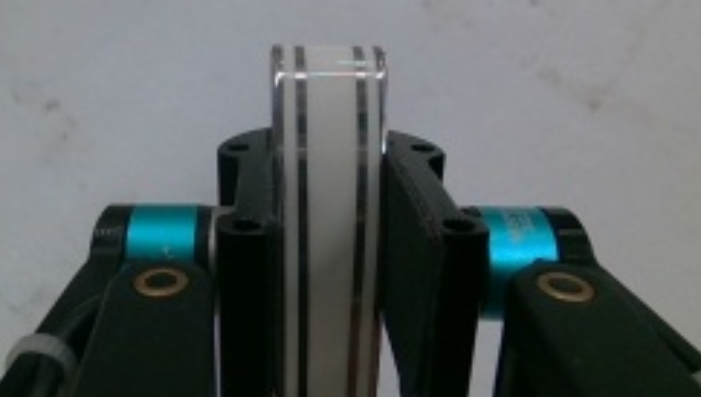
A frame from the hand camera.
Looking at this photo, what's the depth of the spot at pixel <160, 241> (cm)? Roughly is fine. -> ~8 cm
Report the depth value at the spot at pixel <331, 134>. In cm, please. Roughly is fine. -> ~9 cm
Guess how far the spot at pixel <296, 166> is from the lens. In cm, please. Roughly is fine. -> ~9 cm
